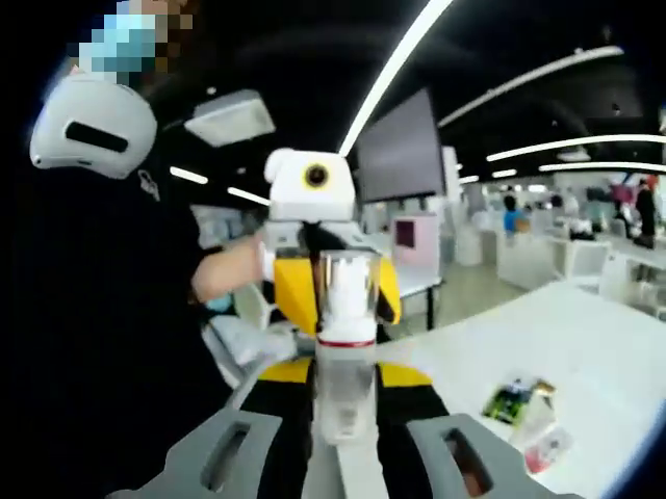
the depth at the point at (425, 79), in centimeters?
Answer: Roughly 198.1 centimeters.
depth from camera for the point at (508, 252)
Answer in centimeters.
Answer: Roughly 230.1 centimeters.
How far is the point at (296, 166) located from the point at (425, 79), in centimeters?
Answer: Roughly 305.8 centimeters.
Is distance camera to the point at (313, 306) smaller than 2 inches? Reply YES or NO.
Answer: NO.
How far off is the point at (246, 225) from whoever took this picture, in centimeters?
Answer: Roughly 511.3 centimeters.
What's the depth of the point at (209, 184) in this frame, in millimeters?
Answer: Roughly 4507 millimeters.
